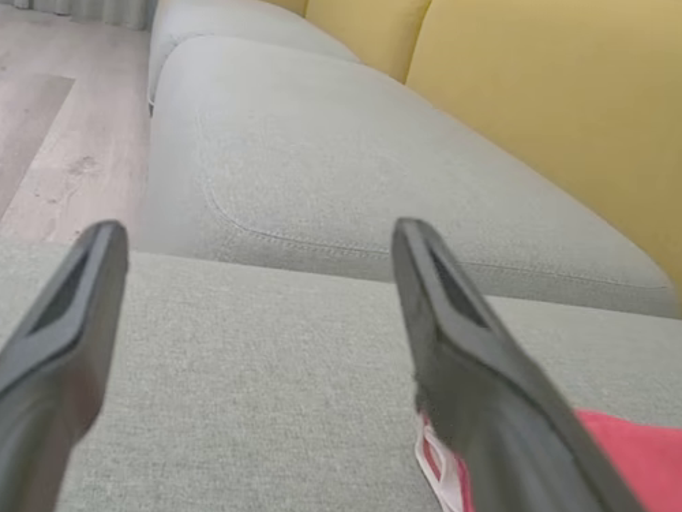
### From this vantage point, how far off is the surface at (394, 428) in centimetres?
32.2 centimeters.

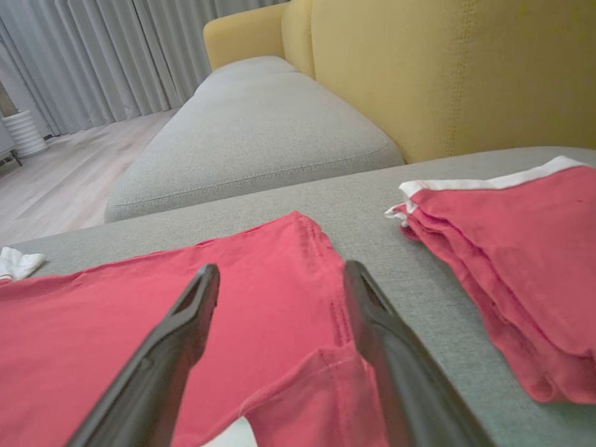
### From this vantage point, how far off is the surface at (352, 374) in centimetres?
12.1 centimeters.

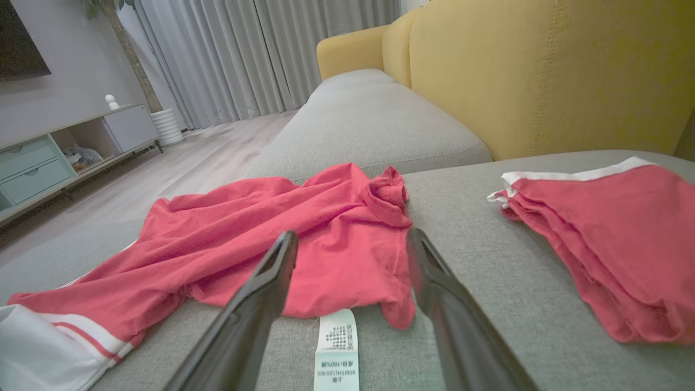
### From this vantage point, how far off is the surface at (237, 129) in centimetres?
301.7 centimeters.

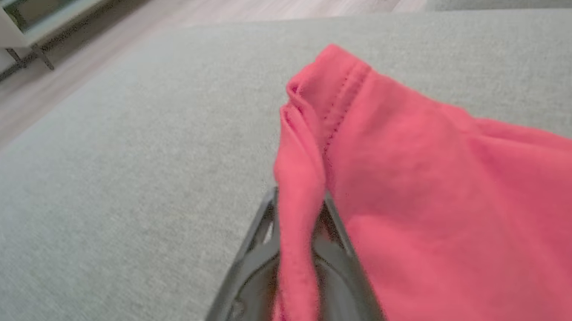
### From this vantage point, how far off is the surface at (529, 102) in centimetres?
18.5 centimeters.

